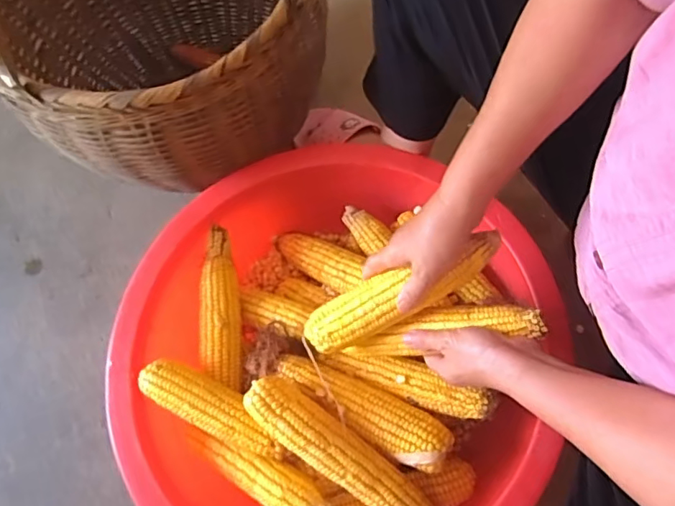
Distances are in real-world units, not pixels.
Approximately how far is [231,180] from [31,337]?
1.302ft

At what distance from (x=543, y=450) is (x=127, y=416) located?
0.452 meters

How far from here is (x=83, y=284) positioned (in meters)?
0.831

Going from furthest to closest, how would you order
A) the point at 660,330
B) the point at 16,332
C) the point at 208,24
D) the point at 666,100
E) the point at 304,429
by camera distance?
the point at 208,24, the point at 16,332, the point at 304,429, the point at 660,330, the point at 666,100

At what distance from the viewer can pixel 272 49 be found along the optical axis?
1.924 ft

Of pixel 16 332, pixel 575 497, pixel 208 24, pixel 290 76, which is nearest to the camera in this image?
pixel 575 497

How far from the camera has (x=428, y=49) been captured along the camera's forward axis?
0.465m

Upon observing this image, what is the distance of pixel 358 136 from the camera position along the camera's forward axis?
0.792m

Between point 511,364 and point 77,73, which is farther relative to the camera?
point 77,73

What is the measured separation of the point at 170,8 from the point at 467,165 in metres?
0.685

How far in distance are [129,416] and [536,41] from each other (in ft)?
1.822

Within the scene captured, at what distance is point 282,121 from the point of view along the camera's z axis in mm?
681

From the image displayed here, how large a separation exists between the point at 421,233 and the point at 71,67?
25.86 inches

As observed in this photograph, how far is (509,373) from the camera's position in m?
0.426

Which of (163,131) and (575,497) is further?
(163,131)

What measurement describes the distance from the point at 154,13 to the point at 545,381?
823 mm

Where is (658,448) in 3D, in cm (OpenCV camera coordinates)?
(19.6, 12.0, 31.2)

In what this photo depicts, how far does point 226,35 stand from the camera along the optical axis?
934 mm

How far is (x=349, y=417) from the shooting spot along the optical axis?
57.6cm

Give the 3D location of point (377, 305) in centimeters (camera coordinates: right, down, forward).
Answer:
(3.9, 5.0, 50.9)

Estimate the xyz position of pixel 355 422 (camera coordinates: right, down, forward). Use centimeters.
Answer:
(2.0, 18.3, 57.4)

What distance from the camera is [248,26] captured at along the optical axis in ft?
3.007

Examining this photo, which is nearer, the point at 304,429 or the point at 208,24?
the point at 304,429
